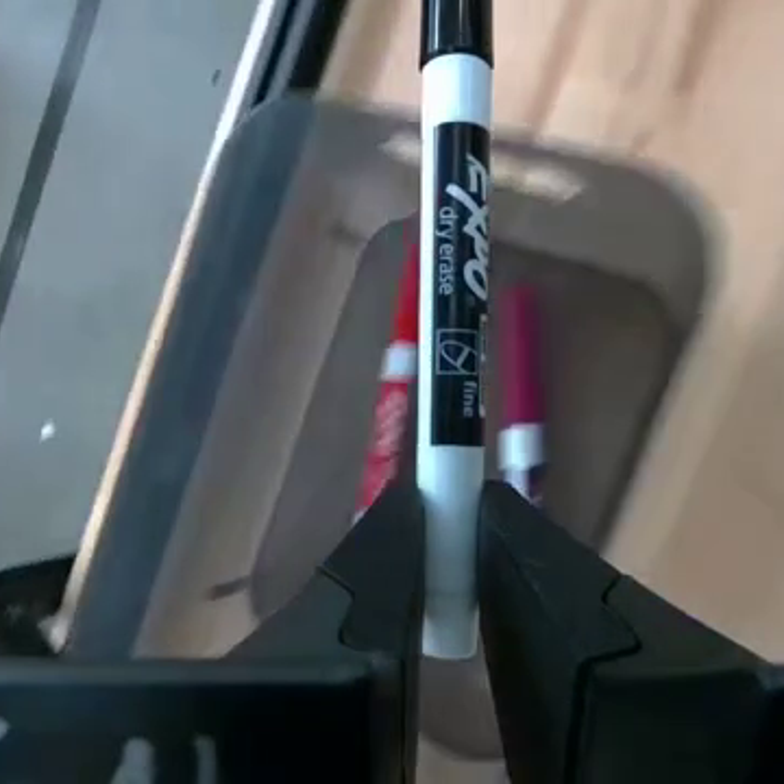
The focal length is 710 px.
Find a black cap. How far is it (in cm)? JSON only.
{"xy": [449, 33], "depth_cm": 10.6}
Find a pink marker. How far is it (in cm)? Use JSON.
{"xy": [523, 412], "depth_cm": 23.7}
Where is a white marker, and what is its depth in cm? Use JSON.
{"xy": [456, 175], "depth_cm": 10.3}
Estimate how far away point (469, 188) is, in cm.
10.3
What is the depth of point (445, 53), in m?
0.106
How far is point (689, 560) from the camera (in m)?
0.219
